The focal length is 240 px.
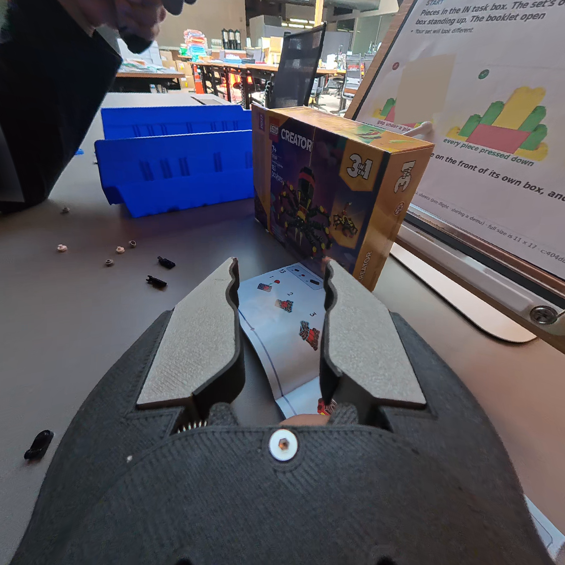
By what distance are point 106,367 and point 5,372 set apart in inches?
2.83

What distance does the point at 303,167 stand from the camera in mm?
215

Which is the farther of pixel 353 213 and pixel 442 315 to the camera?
pixel 442 315

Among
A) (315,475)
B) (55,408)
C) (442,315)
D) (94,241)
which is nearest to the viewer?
(315,475)

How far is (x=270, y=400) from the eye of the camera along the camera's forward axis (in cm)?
16.9

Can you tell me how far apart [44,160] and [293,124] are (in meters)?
0.358

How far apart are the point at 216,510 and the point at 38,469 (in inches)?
6.89

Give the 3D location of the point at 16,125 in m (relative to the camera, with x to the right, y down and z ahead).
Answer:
(-0.325, -0.193, 0.290)

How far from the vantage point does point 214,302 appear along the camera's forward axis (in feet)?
0.318

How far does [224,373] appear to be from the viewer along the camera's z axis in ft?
0.225

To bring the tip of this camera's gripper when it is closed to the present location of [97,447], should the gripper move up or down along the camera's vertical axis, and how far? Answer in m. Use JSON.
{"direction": "down", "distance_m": 0.050}

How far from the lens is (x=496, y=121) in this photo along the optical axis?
17.9 centimetres

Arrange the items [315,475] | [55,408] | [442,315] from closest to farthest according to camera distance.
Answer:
[315,475], [55,408], [442,315]

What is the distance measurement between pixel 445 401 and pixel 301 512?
46 mm

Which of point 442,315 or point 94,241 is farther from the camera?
point 94,241

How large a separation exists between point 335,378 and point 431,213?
0.201 meters

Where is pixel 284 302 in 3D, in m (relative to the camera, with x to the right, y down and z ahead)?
(0.002, 0.018, 0.216)

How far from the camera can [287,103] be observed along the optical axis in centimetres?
136.3

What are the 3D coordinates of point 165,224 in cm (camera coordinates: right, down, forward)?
(-16.5, -8.3, 33.5)

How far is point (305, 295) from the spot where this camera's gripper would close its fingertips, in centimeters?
7.9

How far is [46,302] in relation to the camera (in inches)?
8.90

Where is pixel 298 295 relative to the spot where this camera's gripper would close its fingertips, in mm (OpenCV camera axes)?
(15, 26, 72)

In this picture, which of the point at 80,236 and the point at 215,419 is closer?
the point at 215,419

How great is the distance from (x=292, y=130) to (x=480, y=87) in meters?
0.151

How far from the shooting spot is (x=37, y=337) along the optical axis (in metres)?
0.199

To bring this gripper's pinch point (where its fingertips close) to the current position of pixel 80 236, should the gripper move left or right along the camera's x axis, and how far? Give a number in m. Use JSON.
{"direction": "left", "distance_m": 0.259}

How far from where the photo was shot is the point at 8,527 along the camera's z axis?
12.0cm
